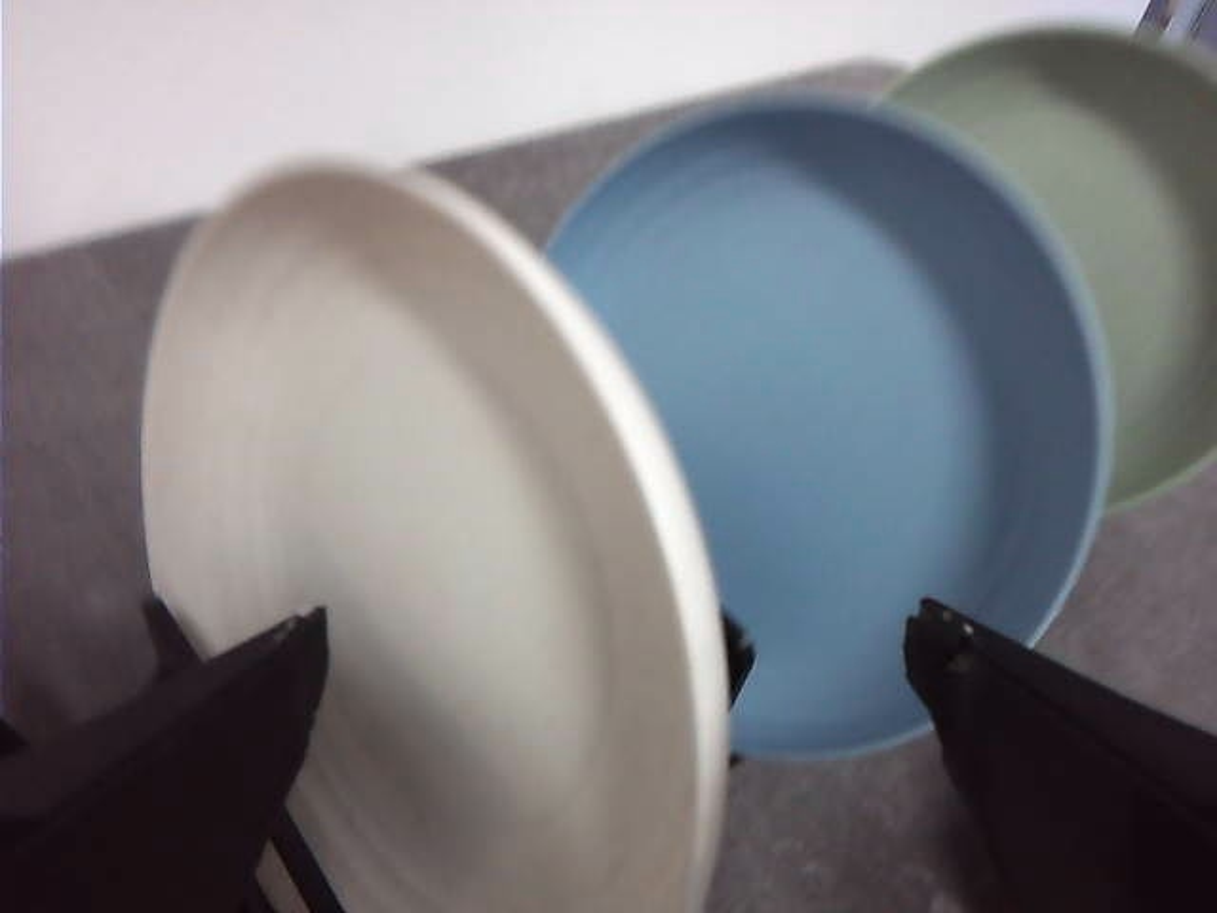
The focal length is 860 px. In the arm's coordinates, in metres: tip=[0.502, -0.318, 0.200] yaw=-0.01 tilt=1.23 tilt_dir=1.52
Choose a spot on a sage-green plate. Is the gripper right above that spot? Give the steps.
Sage-green plate: at (1092, 118)
Going straight down, the gripper lands at: (594, 851)
Offset right in the picture ≈ 0.186 m
Offset up in the picture ≈ 0.271 m
Picture right, in the arm's axes = (cos(yaw), sin(yaw)) = (cos(-0.01), sin(-0.01)) = (1.000, -0.010)
Picture up, in the arm's axes = (-sin(yaw), cos(yaw)) = (0.010, 1.000)
Move = offset right · picture right + offset up · picture up = 0.186 · (1.000, -0.010) + 0.271 · (0.010, 1.000) = (0.189, 0.269) m
Goal = tip + move = (0.502, -0.318) + (0.189, 0.269) = (0.691, -0.049) m
Length of the move = √(0.189² + 0.269²) = 0.329 m
Lined up (within 0.02 m)? 0.329 ≥ 0.02, so no
